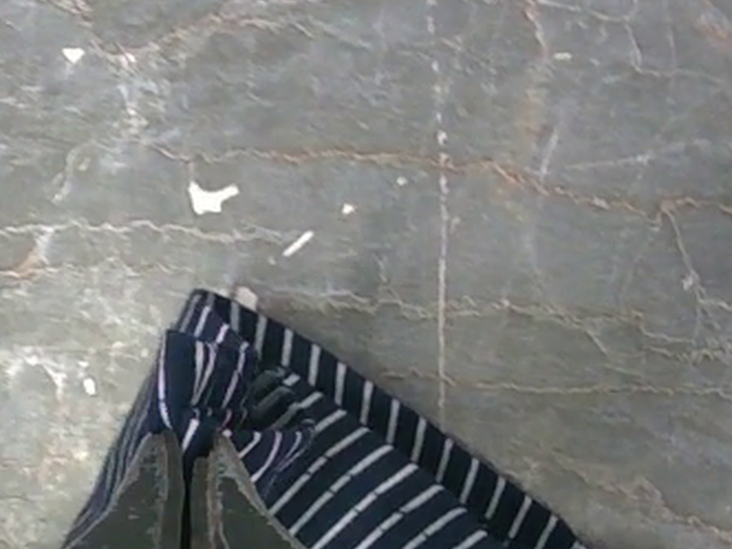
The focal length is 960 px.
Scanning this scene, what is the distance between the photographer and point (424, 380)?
0.695ft

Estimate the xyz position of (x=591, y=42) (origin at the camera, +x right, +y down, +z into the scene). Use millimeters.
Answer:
(45, -47, 211)

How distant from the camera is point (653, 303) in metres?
0.210

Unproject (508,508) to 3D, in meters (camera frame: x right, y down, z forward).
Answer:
(0.030, 0.050, 0.209)

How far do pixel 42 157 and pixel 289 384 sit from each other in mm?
78

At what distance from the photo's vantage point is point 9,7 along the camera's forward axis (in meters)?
0.216

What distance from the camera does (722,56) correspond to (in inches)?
8.25

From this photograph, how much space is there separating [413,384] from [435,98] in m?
0.062

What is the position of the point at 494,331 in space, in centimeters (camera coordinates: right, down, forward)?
(2.7, 1.3, 21.1)

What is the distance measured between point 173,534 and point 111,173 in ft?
0.439

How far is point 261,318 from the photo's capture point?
8.27 inches

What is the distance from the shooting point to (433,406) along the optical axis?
0.695 ft

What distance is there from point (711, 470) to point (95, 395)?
13.4 centimetres

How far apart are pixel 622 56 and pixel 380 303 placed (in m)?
0.070

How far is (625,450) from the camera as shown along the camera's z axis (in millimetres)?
210

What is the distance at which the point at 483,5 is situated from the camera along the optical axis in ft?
0.694

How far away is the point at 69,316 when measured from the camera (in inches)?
8.48
